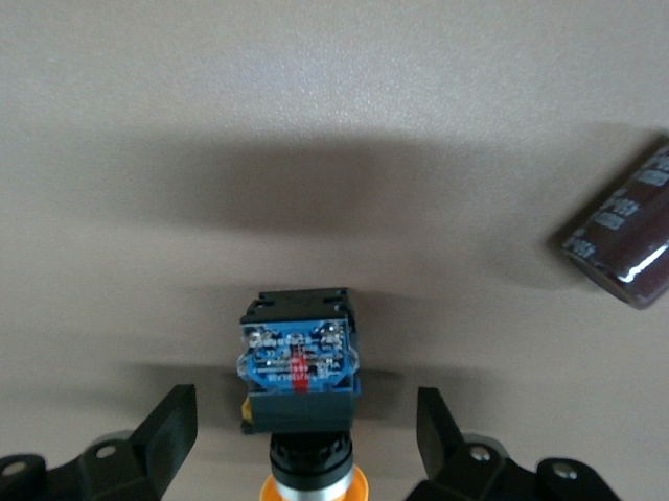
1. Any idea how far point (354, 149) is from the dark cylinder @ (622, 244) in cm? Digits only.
8.4
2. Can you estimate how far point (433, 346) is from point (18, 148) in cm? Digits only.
16.0
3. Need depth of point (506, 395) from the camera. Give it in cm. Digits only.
15.4
